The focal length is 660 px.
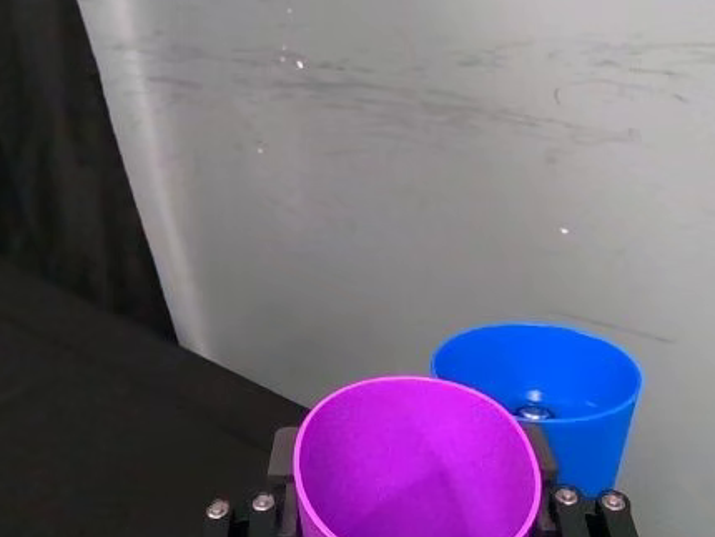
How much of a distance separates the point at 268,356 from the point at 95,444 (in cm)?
56.6

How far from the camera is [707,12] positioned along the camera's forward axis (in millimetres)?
471

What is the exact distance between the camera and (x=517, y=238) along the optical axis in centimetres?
65.1

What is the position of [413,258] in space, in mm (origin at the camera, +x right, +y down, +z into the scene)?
(64, -12, 749)

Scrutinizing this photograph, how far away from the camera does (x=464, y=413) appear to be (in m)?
0.164

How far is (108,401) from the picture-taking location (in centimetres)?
50.0

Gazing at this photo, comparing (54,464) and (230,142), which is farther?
(230,142)

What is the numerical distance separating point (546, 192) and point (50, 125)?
646 mm

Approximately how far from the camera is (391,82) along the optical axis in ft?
2.196

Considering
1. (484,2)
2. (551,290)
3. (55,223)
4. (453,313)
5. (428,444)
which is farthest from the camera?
(55,223)

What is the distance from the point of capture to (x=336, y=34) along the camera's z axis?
687mm

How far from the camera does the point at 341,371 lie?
3.024 ft

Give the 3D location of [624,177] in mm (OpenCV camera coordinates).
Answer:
(231, -79, 560)

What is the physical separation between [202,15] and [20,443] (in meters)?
0.555

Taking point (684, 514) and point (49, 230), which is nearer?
point (684, 514)

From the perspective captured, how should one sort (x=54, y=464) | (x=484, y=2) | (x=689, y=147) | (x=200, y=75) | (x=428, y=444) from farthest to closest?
(x=200, y=75) > (x=484, y=2) > (x=689, y=147) > (x=54, y=464) > (x=428, y=444)

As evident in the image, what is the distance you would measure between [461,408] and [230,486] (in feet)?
0.950

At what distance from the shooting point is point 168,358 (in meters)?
0.547

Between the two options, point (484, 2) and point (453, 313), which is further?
point (453, 313)

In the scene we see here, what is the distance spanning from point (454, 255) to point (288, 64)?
0.954 feet

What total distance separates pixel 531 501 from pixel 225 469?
320mm

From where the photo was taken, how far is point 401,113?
67.7 centimetres

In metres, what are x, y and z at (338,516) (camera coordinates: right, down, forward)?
(-0.005, 0.063, 0.170)
